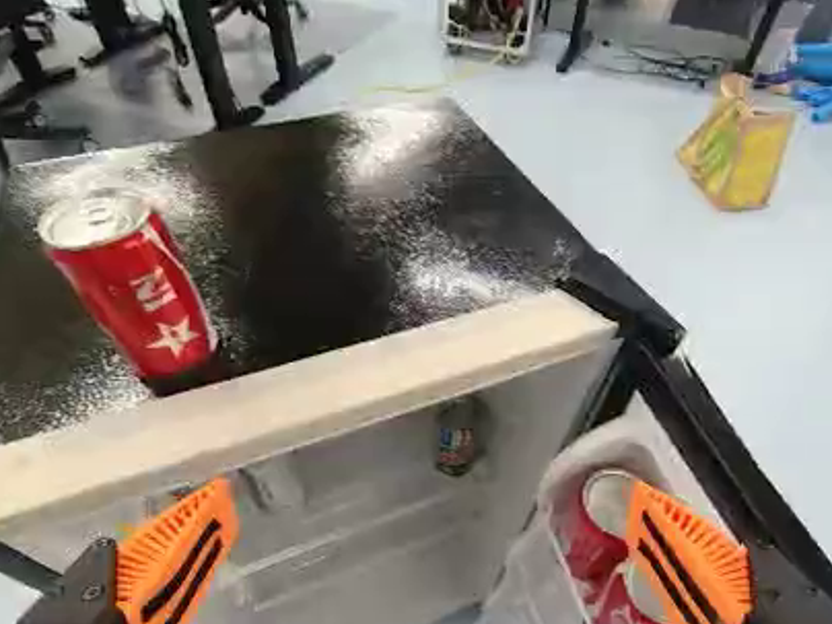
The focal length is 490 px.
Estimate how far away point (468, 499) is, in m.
0.740
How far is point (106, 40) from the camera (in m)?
2.579
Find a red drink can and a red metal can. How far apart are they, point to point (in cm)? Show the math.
Red drink can: at (112, 244), depth ≈ 24.4 cm
Red metal can: at (629, 618), depth ≈ 32.9 cm
Gap in the image plane ≈ 37.0 cm
Depth gap = 32.9 - 24.4 = 8.5 cm
Straight-line distance = √(gap in the image plane² + depth gap²) = √(37.0² + 8.5²) = 38.0 cm
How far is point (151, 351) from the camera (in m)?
0.298
